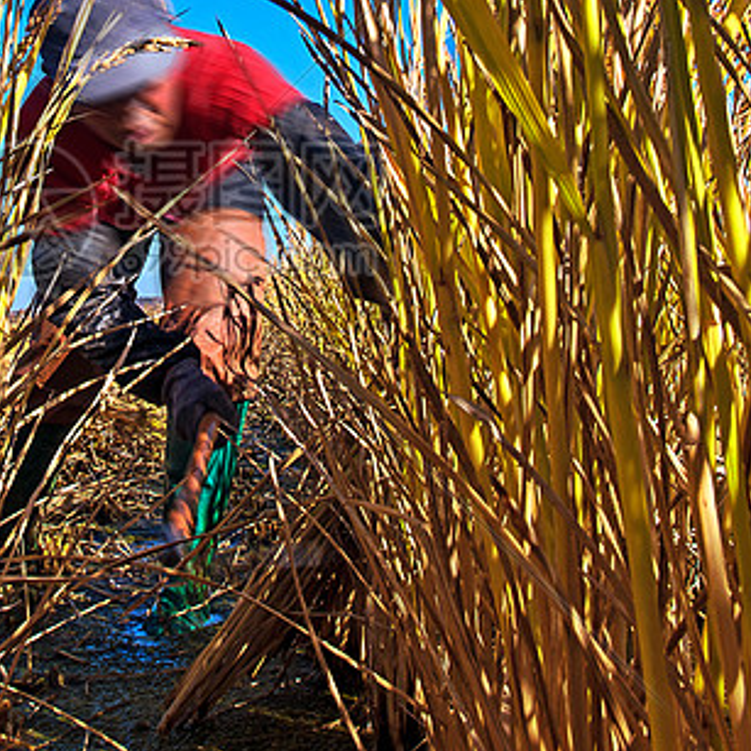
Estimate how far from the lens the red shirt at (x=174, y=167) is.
approx. 2.429 m
